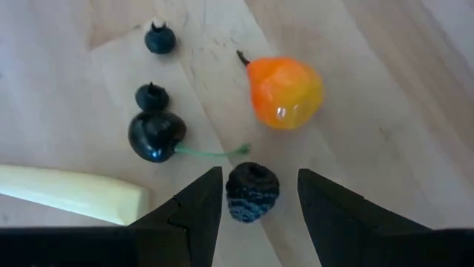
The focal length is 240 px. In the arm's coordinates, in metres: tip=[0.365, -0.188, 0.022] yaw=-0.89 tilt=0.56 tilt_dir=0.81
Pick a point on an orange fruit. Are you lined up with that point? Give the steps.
Orange fruit: at (285, 92)
Where the gripper would land: (261, 177)
Offset right in the image: about 0.009 m
Offset up in the image: about 0.032 m
Image right, in the arm's axes = (cos(yaw), sin(yaw)) = (cos(-0.89), sin(-0.89)) = (0.629, -0.777)
Image up, in the arm's axes = (-sin(yaw), cos(yaw)) = (0.777, 0.629)
Move = offset right * image right + offset up * image up = 0.009 * (0.629, -0.777) + 0.032 * (0.777, 0.629) = (0.031, 0.013) m
New position = tip + move = (0.365, -0.188) + (0.031, 0.013) = (0.396, -0.175) m
Length of the move = sqrt(0.031^2 + 0.013^2) = 0.034 m
Lined up (within 0.02 m)? 0.034 >= 0.02, so no
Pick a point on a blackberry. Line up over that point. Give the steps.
Blackberry: at (252, 192)
Where the gripper would land: (261, 177)
Offset right in the image: about -0.004 m
Offset up in the image: about -0.007 m
Image right, in the arm's axes = (cos(yaw), sin(yaw)) = (cos(-0.89), sin(-0.89)) = (0.629, -0.777)
Image up, in the arm's axes = (-sin(yaw), cos(yaw)) = (0.777, 0.629)
Move = offset right * image right + offset up * image up = -0.004 * (0.629, -0.777) + (-0.007) * (0.777, 0.629) = (-0.008, -0.001) m
New position = tip + move = (0.365, -0.188) + (-0.008, -0.001) = (0.357, -0.189) m
Length of the move = sqrt((-0.008)^2 + (-0.001)^2) = 0.008 m
Lined up before moving (within 0.02 m)? 0.008 < 0.02, so yes
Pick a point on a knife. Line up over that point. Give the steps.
Knife: at (70, 192)
Where the gripper would land: (261, 177)
Offset right in the image: about -0.091 m
Offset up in the image: about -0.007 m
Image right, in the arm's axes = (cos(yaw), sin(yaw)) = (cos(-0.89), sin(-0.89)) = (0.629, -0.777)
Image up, in the arm's axes = (-sin(yaw), cos(yaw)) = (0.777, 0.629)
Move = offset right * image right + offset up * image up = -0.091 * (0.629, -0.777) + (-0.007) * (0.777, 0.629) = (-0.063, 0.066) m
New position = tip + move = (0.365, -0.188) + (-0.063, 0.066) = (0.302, -0.122) m
Length of the move = sqrt((-0.063)^2 + 0.066^2) = 0.091 m
Lined up before moving (within 0.02 m)? 0.091 >= 0.02, so no
